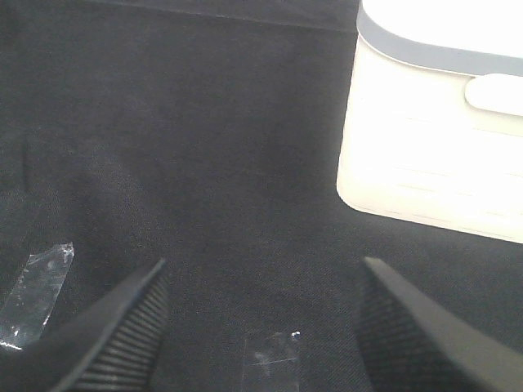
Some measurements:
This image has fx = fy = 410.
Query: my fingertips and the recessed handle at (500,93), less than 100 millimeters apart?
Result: nope
